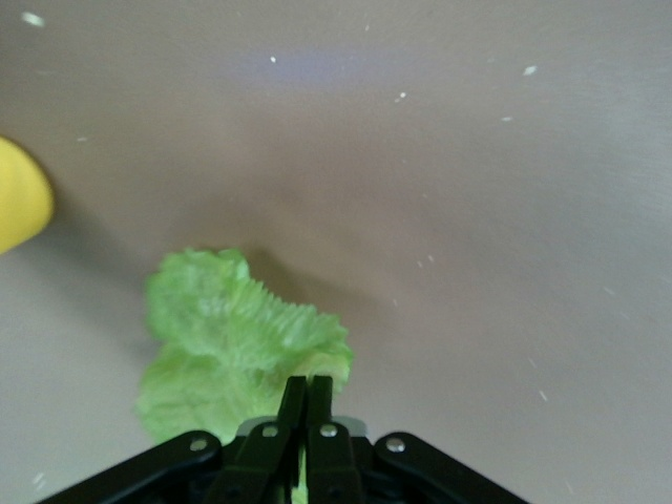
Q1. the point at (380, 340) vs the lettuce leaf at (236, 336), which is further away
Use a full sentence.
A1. Out of the point at (380, 340) and the lettuce leaf at (236, 336), the one further from the camera is the point at (380, 340).

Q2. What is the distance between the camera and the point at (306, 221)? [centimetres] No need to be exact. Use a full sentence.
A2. The point at (306, 221) appears at a camera distance of 17 centimetres.

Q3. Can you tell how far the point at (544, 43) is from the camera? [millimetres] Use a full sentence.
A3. The distance from the camera to the point at (544, 43) is 127 millimetres.

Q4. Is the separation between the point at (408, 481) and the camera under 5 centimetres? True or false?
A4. false

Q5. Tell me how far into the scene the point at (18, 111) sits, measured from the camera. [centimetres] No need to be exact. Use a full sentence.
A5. In this image, the depth of the point at (18, 111) is roughly 16 centimetres.

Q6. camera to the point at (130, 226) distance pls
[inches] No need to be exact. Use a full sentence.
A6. From the viewpoint of this photo, the point at (130, 226) is 7 inches away.

